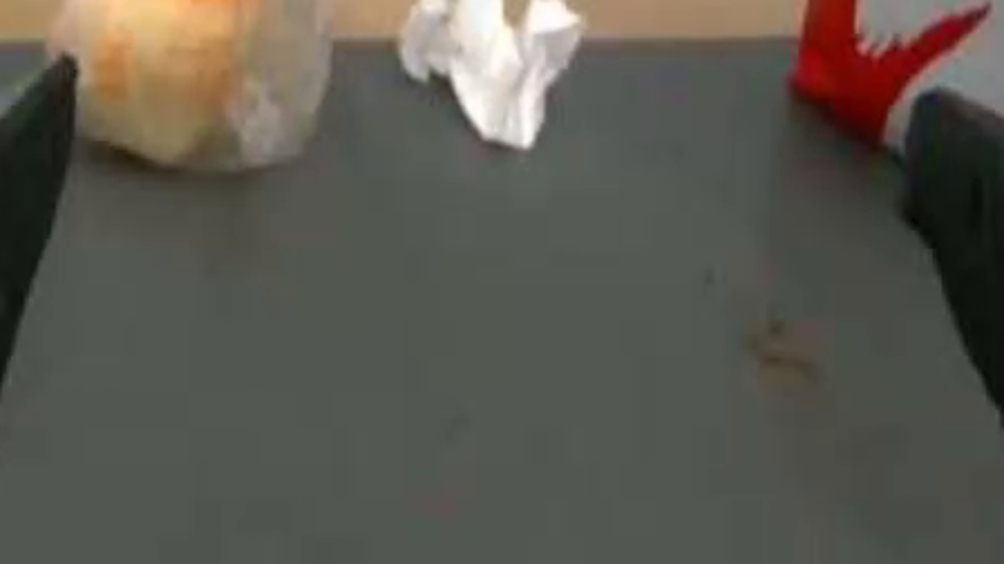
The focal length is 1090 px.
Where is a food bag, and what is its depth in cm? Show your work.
Position in the image: (193, 25)
Endpoints: (58, 16), (332, 35)
Apparent span = sqrt((332 - 58)^2 + (35 - 16)^2) = 275 px
Real span: about 10.5 cm
Depth = focal length * real span / apparent span = 1090 * 10.5 / 275 = 41.6 cm
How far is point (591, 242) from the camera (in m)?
0.402
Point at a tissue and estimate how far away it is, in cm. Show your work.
Position in the image: (459, 41)
Endpoints: (418, 2), (550, 86)
Apparent span = sqrt((550 - 418)^2 + (86 - 2)^2) = 156 px
Real span: about 6.7 cm
Depth = focal length * real span / apparent span = 1090 * 6.7 / 156 = 46.8 cm
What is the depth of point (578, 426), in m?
0.317
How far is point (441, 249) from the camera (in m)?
0.387
